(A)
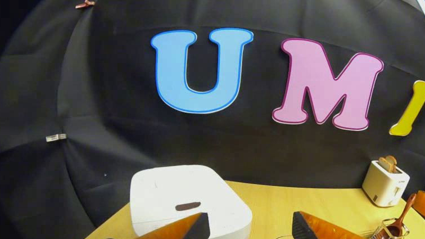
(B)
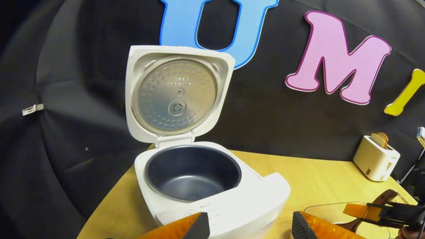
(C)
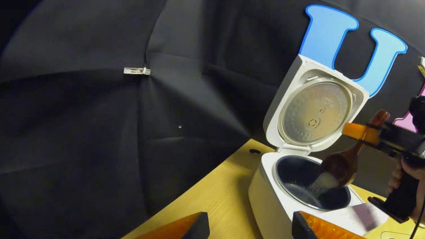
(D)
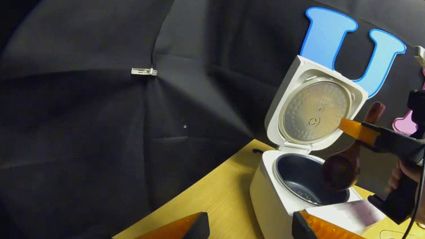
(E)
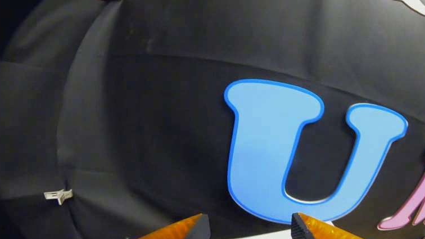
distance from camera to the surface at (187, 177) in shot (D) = 865 millimeters
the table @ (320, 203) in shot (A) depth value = 529 millimeters
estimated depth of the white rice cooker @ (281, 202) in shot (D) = 256 millimeters
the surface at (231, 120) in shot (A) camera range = 588 millimeters
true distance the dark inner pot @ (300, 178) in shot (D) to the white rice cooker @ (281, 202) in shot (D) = 231 millimeters
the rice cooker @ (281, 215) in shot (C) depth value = 244 millimeters
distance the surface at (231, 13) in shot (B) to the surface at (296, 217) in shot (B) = 523 millimeters
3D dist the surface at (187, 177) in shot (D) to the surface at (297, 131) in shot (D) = 640 millimeters
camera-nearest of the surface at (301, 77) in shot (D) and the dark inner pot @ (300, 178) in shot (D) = the surface at (301, 77) in shot (D)
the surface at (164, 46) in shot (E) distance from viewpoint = 347 millimeters
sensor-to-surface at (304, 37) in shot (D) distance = 454 millimeters
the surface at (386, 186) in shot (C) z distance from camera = 446 millimeters
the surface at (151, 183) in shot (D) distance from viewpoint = 755 millimeters
